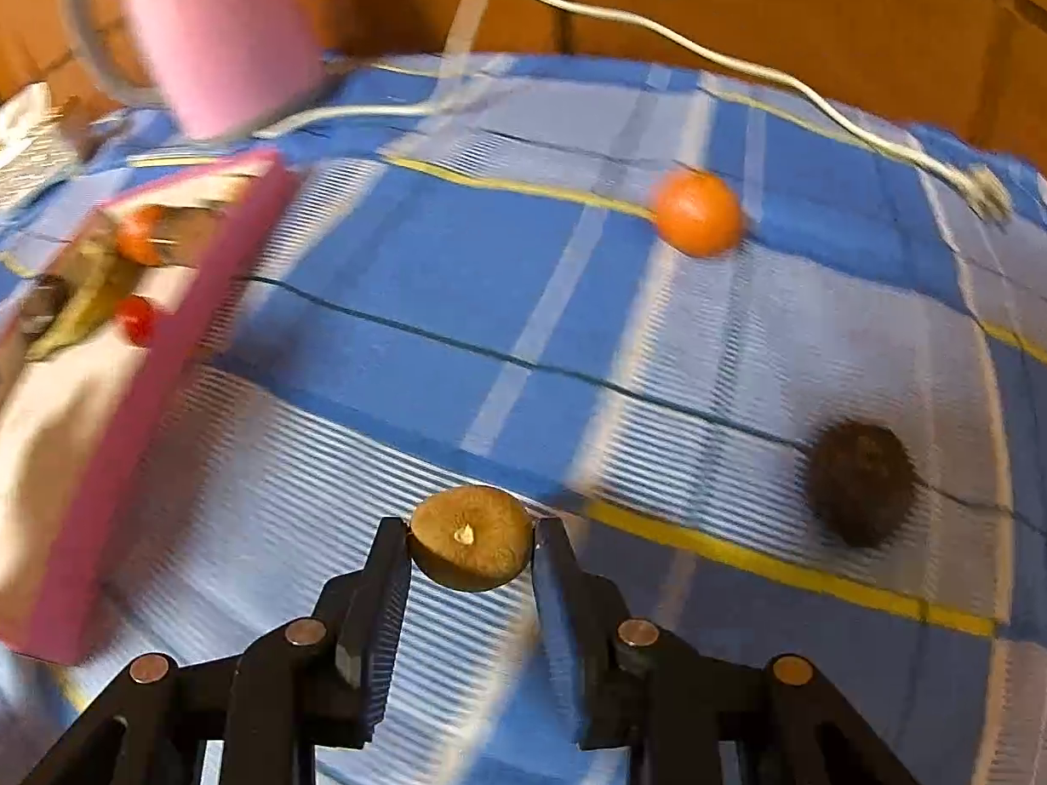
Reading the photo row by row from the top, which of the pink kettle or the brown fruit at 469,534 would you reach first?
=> the pink kettle
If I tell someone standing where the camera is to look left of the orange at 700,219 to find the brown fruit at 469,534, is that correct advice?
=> yes
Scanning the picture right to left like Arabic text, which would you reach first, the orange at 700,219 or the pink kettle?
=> the orange
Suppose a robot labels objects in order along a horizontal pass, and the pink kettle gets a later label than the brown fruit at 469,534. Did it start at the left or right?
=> right
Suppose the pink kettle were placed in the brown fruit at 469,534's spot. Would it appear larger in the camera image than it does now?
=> yes
